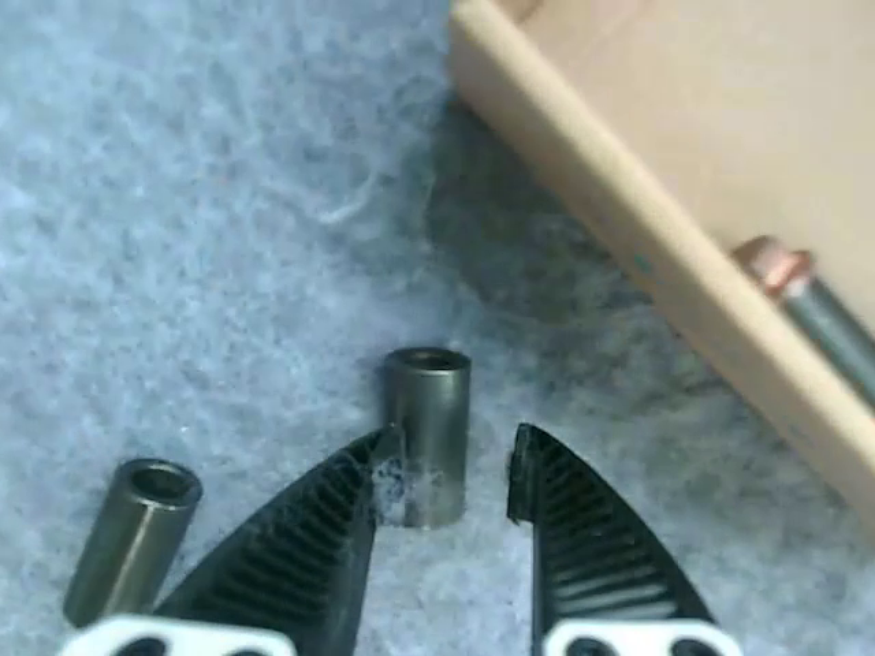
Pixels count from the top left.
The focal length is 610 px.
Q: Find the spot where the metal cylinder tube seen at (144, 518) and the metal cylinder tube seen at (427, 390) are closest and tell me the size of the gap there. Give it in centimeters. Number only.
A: 4.6
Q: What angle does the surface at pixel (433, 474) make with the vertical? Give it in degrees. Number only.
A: 67
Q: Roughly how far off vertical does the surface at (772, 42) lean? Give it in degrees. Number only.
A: 89
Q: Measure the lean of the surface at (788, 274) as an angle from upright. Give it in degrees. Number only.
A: 61
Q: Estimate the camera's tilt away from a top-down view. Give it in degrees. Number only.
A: 11
